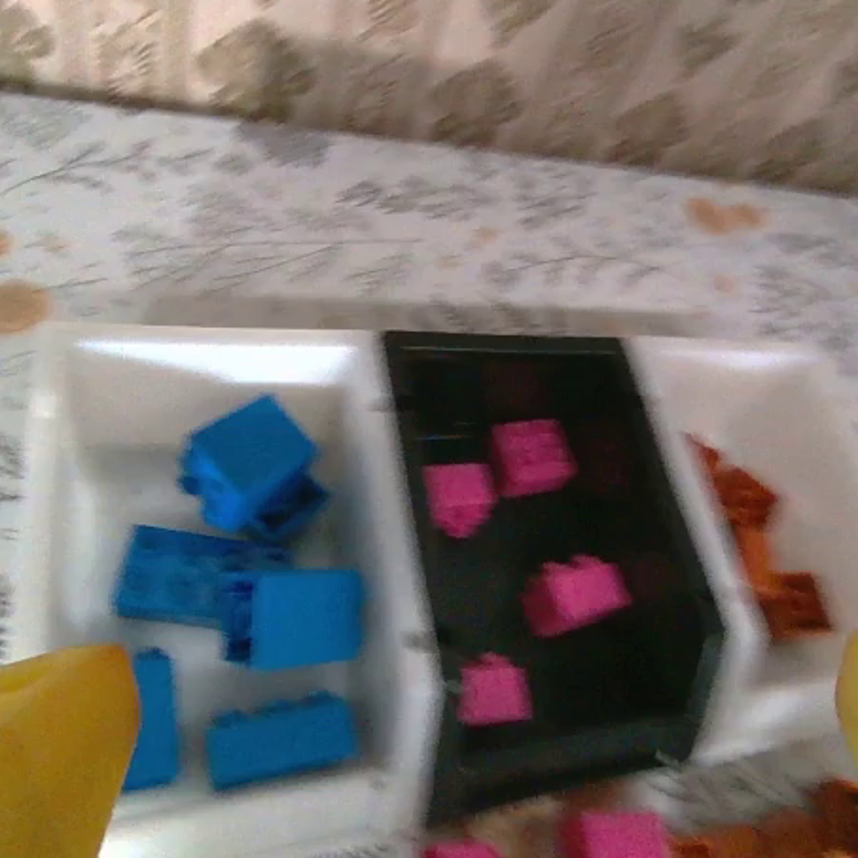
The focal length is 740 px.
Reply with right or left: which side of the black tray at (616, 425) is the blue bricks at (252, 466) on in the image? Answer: left
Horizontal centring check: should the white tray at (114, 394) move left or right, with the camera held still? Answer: right
